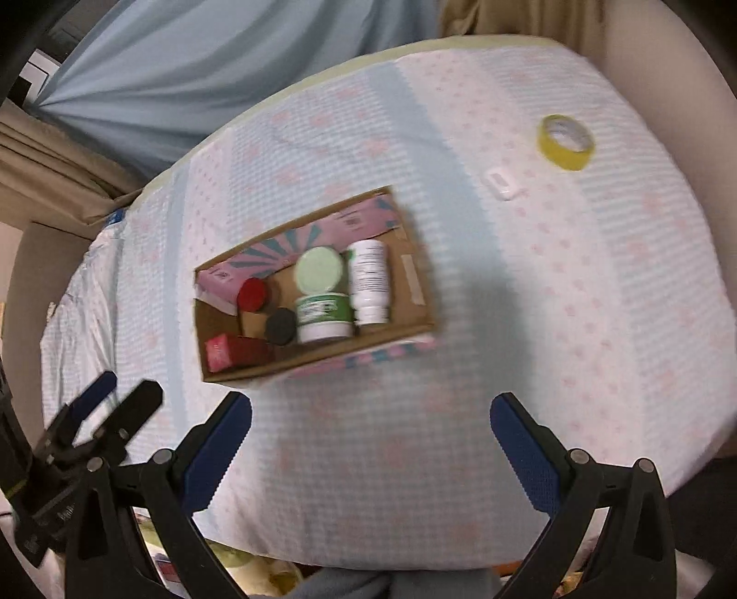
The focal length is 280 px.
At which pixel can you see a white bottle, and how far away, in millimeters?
(369, 281), 329 millimeters

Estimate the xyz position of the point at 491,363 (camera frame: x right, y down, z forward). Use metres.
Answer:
(0.147, 0.060, 0.318)

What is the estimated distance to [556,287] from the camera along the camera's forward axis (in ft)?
1.001

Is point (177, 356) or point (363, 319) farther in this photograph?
point (177, 356)

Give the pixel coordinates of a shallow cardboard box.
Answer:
(417, 277)

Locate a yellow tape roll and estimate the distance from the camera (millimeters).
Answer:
[565, 142], 312 millimeters

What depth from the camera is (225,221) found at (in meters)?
0.476

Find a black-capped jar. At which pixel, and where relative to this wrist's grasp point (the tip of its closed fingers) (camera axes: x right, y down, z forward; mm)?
[280, 326], offset (-119, -20, 229)

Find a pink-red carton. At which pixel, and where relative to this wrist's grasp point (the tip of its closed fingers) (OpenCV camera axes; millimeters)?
(231, 353), offset (-167, 10, 178)

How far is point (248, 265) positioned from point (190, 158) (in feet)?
1.674

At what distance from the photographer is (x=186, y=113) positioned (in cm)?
62.3

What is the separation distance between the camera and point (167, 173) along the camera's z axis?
60.1cm

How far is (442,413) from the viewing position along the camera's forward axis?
325 mm

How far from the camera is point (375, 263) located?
331 mm

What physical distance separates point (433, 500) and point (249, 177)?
0.624 metres

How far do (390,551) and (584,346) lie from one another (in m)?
0.389

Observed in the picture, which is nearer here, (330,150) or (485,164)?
(485,164)

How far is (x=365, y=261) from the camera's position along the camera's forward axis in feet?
1.088

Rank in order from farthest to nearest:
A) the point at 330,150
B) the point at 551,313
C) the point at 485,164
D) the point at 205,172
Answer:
the point at 205,172 → the point at 330,150 → the point at 485,164 → the point at 551,313

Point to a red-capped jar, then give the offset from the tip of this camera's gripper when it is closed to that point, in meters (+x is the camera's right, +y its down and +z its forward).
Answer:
[252, 294], offset (-0.171, -0.065, 0.256)

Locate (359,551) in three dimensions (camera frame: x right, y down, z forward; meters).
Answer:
(-0.015, 0.358, 0.316)

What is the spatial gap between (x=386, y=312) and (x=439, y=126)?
0.320 metres

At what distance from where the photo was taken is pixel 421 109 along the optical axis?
1.282 feet
